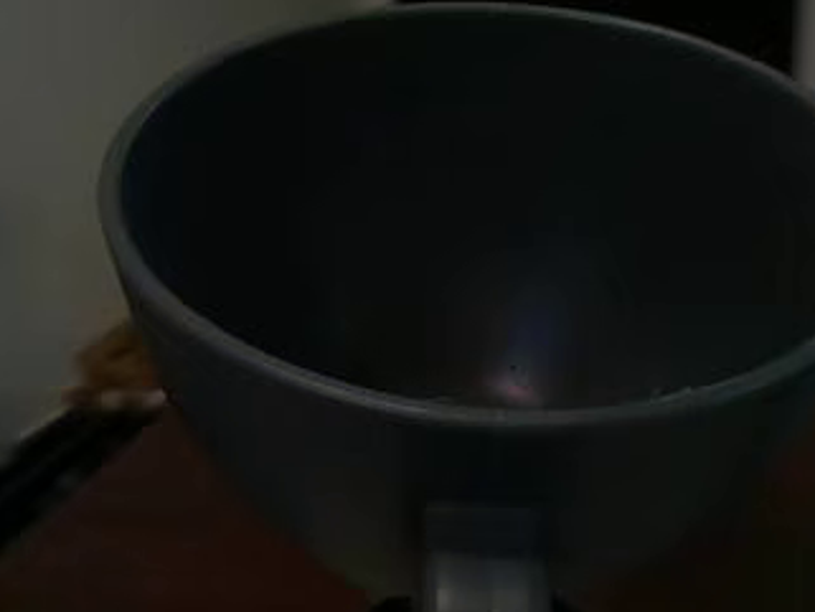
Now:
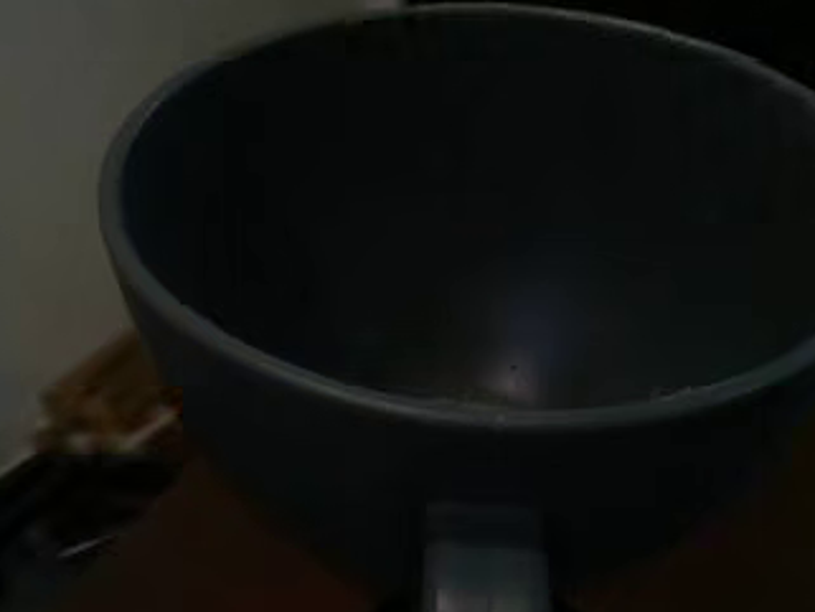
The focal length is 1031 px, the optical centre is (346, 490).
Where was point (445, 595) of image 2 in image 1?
on the gripper
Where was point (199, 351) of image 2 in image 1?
on the gripper
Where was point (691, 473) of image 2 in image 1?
on the gripper
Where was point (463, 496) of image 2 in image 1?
on the gripper
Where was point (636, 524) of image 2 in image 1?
on the gripper
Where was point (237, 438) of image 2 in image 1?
on the gripper
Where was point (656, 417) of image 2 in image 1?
on the gripper
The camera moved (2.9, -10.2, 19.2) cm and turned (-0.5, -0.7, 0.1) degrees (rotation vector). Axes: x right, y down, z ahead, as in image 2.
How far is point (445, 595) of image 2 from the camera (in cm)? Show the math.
Same point in image 1: it moves with the camera, so can't triangulate
Depth ≈ 9.0 cm
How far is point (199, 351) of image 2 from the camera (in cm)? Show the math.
Same point in image 1: it moves with the camera, so can't triangulate
Depth ≈ 9.8 cm
